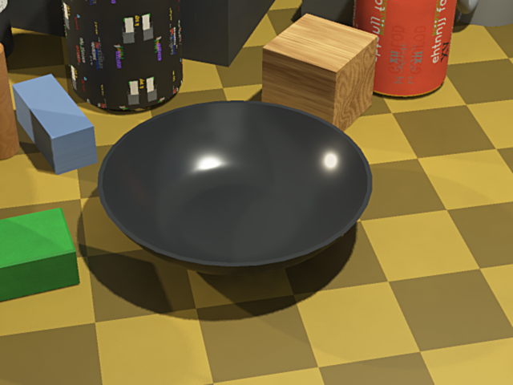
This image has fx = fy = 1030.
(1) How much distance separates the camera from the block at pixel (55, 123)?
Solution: About 68.5 cm.
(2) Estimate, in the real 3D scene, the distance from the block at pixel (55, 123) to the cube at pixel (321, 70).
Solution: About 18.1 cm.
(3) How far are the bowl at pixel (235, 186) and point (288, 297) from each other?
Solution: About 10.6 cm.
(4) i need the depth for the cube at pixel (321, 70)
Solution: About 69.2 cm.
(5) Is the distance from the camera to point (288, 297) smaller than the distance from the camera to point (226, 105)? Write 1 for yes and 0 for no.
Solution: 1
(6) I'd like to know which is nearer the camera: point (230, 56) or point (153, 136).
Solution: Point (153, 136).
